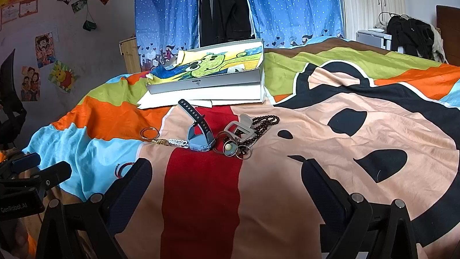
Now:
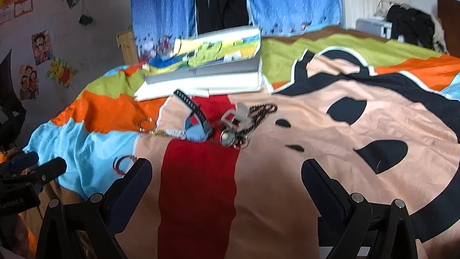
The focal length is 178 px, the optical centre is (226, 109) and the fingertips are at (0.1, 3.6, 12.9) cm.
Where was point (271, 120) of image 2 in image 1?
[274, 132]
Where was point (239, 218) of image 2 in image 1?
[243, 227]
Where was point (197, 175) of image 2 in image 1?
[201, 184]
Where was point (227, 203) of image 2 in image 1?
[231, 210]
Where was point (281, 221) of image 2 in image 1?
[283, 229]
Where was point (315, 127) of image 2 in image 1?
[317, 138]
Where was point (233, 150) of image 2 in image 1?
[236, 159]
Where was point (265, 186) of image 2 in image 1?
[268, 195]
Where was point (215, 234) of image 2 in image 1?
[219, 241]
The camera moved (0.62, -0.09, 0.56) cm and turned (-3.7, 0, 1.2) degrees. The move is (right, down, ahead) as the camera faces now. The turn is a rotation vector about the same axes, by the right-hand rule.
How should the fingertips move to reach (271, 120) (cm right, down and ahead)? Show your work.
Match in image 1: (274, 132)
Lens distortion: small
With the camera's turn undone = (274, 132) rotated by (3.7, 0, -1.2) degrees = (274, 119)
Disparity in x = 274 − 271 = 3 px, too small to triangulate
Depth by eye ≈ 31.6 cm
Right of the camera ≈ 8.2 cm
Down from the camera ≈ 2.1 cm
Offset = (right, down, depth) − fingertips = (8.2, 2.1, 31.6) − (0.1, 3.6, 12.9) = (8.1, -1.5, 18.7) cm
Between the fingers? no
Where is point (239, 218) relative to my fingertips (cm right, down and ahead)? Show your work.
Match in image 1: (243, 227)
Lens distortion: too large to triangulate
Depth by eye ≈ 15.9 cm
Right of the camera ≈ 1.3 cm
Down from the camera ≈ 11.3 cm
Offset = (right, down, depth) − fingertips = (1.3, 11.3, 15.9) − (0.1, 3.6, 12.9) = (1.2, 7.7, 3.0) cm
Between the fingers? no
